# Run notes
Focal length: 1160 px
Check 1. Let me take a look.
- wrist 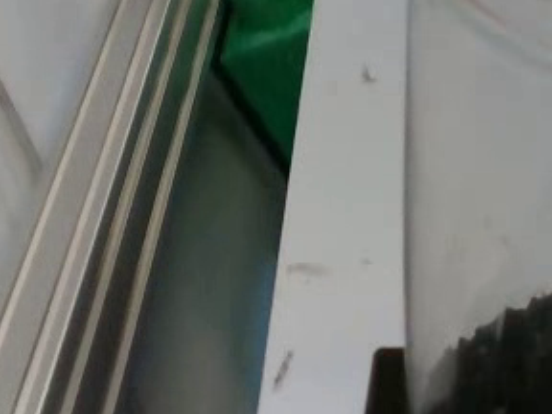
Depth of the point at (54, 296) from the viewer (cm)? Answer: 60.1
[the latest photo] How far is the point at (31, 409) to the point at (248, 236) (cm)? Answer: 42.7
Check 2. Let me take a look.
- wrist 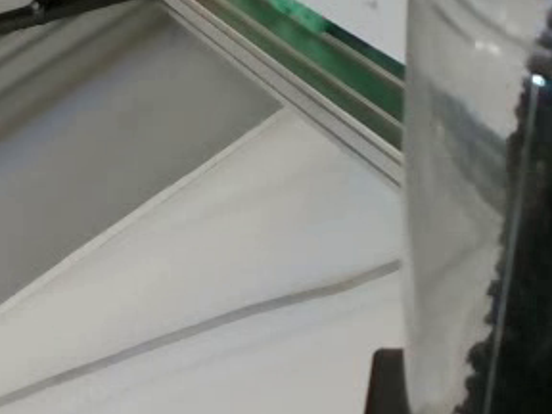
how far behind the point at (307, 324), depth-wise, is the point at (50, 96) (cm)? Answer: 34.0
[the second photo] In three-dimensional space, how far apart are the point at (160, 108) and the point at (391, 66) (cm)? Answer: 28.6
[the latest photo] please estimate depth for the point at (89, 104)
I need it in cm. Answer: 113.0
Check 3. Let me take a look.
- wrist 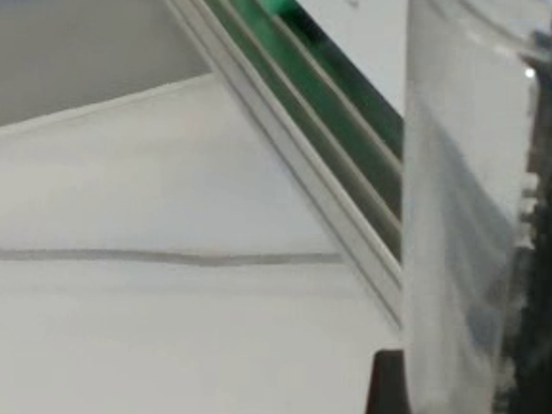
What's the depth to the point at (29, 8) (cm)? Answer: 109.0
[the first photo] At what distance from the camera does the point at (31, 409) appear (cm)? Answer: 54.1
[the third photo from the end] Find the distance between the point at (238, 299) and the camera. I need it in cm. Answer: 90.9
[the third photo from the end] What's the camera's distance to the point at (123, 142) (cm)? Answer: 67.7
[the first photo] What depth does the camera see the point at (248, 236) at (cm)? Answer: 95.4
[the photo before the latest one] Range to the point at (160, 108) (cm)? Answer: 108.0
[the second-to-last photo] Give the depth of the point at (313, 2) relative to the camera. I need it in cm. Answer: 72.4
